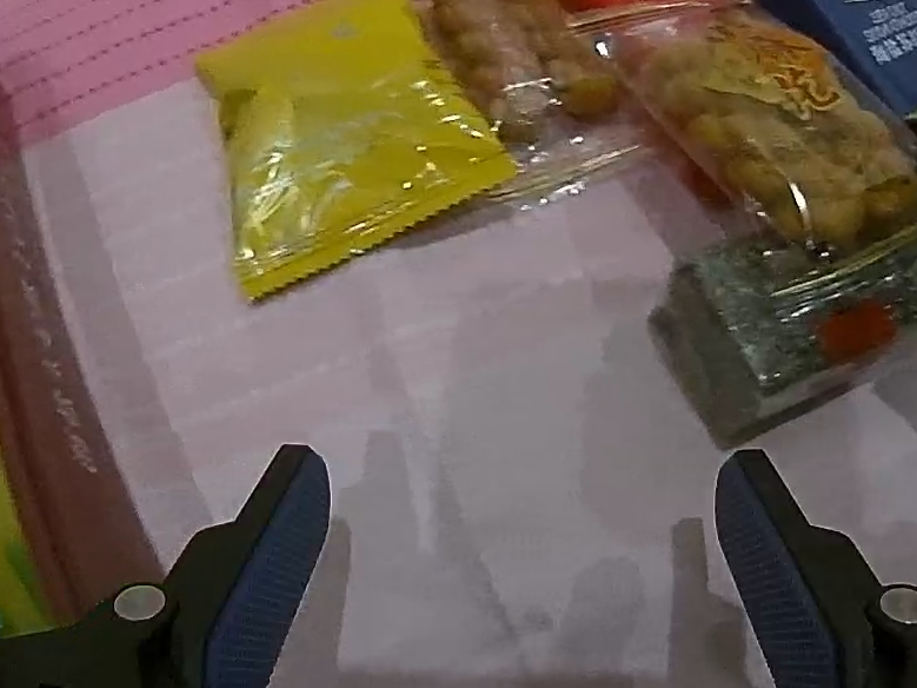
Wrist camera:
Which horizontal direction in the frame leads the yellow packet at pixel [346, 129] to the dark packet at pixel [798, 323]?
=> right
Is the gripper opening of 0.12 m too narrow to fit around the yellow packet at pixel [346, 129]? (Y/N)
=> N
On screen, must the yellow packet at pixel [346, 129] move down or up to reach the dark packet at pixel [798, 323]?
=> down
